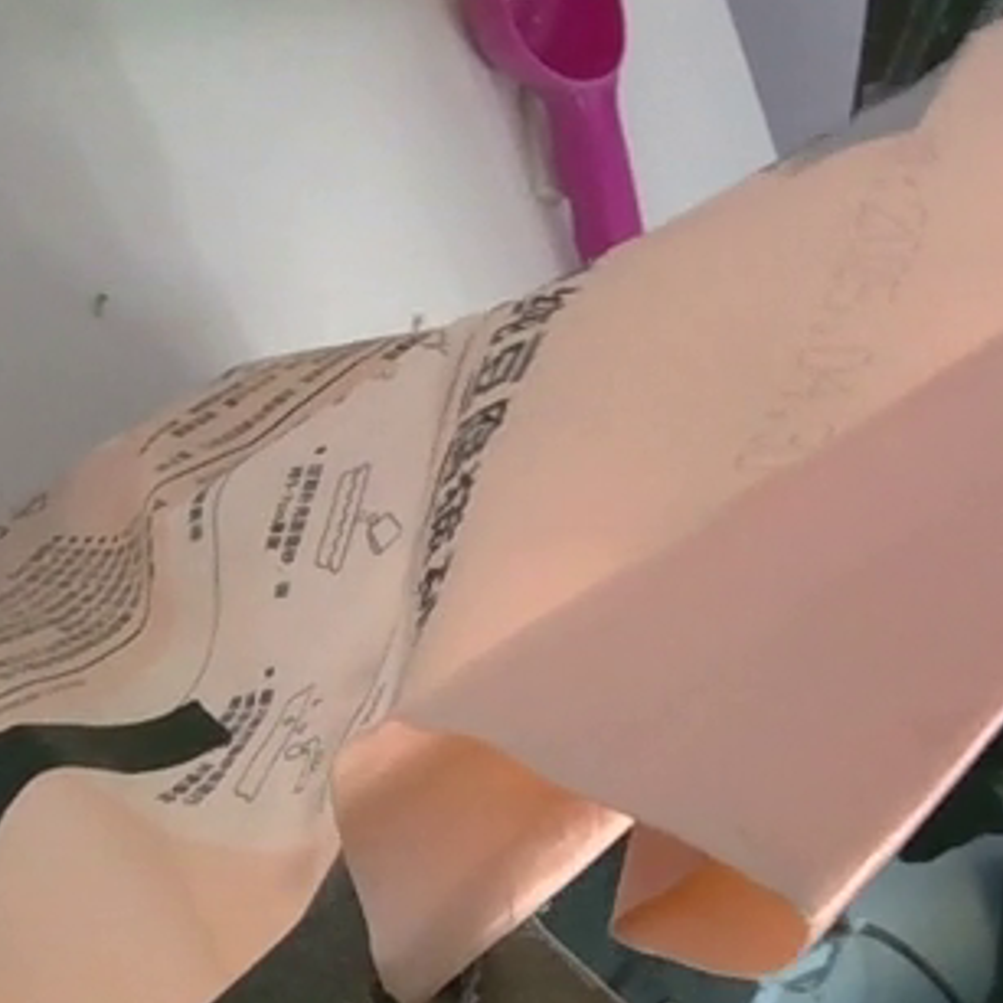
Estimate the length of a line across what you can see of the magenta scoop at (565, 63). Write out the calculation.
Physical size ≈ 4.8 cm
Opposite edges: (499, 69), (622, 59)
Size in pixels = √((622 − 499)² + (69 − 59)²) = 123 px
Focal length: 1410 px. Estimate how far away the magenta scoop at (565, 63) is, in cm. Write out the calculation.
Depth = focal length × physical size ÷ size in pixels = 1410 × 4.8 ÷ 123 = 55.0 cm
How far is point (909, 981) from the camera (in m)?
0.732
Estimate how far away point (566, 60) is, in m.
0.533
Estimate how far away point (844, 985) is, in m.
0.676
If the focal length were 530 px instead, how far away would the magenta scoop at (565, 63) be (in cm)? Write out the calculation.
Depth = focal length × physical size ÷ size in pixels = 530 × 4.8 ÷ 123 = 20.7 cm
